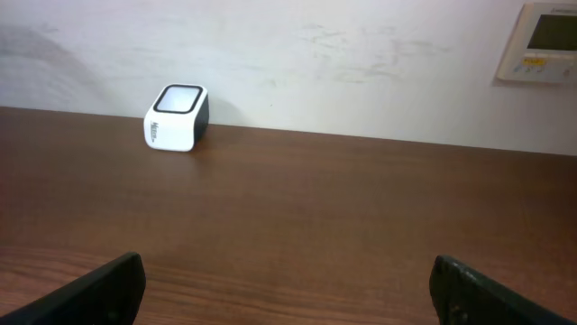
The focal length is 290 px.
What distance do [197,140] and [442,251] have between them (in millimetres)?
427

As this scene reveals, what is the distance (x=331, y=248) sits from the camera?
33.7 centimetres

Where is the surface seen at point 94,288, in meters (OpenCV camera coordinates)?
(-0.047, 0.031, 0.071)

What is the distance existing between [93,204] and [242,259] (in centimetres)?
22.3

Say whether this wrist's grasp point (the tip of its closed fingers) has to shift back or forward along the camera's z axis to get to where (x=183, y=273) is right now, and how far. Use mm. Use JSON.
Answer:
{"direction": "forward", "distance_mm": 201}

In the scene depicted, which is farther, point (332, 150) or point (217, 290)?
point (332, 150)

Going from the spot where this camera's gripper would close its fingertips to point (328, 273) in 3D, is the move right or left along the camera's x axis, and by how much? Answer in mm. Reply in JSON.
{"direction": "right", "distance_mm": 45}

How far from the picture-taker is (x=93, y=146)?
0.526 m

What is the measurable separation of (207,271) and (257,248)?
5.9cm

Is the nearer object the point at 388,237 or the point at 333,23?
the point at 388,237

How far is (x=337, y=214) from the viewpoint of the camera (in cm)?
39.3

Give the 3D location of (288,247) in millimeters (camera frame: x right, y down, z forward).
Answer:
(4, 99, 335)

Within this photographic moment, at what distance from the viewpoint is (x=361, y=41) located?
1.768 feet

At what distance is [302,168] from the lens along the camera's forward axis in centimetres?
49.7

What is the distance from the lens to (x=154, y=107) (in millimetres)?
522

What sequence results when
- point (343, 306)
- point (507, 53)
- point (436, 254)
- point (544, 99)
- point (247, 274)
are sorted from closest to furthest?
point (343, 306) < point (247, 274) < point (436, 254) < point (507, 53) < point (544, 99)

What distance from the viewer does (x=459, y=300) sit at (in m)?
0.079

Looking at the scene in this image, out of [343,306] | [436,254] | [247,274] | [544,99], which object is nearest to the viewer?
[343,306]

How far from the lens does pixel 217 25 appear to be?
0.553 metres

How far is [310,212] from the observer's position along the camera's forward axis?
394 mm

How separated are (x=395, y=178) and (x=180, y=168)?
13.89 inches

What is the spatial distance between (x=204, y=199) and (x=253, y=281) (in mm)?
157

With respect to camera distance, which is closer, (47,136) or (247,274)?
(247,274)

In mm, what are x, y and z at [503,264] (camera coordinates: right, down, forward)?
(247, 117, 329)

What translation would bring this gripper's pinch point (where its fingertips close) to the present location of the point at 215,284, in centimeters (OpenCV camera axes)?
(-6.8, 8.6, 19.1)

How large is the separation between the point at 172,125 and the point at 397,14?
0.437 meters

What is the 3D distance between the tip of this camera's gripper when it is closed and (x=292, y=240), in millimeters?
257
